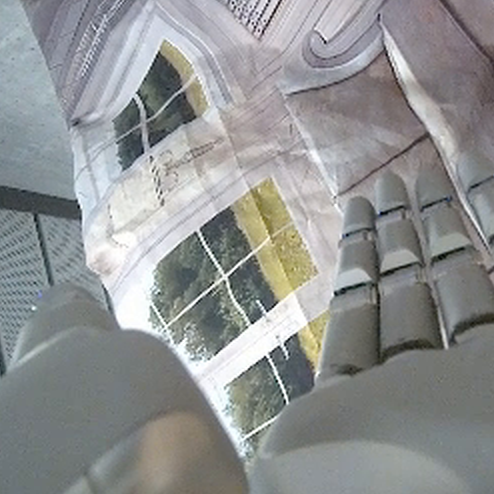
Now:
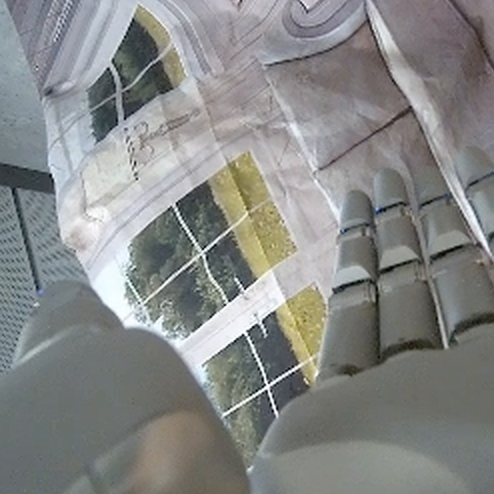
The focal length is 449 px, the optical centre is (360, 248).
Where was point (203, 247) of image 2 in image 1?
[226, 270]
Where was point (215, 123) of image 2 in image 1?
[237, 150]
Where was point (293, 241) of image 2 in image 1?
[314, 264]
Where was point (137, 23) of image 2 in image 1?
[162, 56]
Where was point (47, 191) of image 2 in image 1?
[70, 217]
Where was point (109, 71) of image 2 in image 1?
[134, 101]
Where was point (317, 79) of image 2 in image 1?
[335, 107]
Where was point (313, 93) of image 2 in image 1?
[332, 120]
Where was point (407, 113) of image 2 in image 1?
[424, 138]
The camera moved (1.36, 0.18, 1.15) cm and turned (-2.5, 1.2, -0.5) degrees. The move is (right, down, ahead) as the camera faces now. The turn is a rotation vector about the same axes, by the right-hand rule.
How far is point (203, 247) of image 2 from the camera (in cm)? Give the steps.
Match in image 1: (226, 270)
Lens distortion: small
Without the rotation = (226, 270) rotated by (2.5, -1.2, 0.5) degrees = (216, 249)
Parallax in x = 216 - 203 = 13 px
Pixels from centre = 216 - 360 = -144 px
Depth = (focal length · move right - pixels from centre · move ahead) / parallax = (449 · 1.36 - (-144) · 1.15) / 13 = (610.64 - (-165.6)) / 13 = 776.24 / 13 = 59.7 cm
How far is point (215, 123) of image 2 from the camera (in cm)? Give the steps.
Match in image 1: (237, 150)
Lens distortion: small, but non-square pixels can throw off triangulation
Depth ≈ 63.0 cm
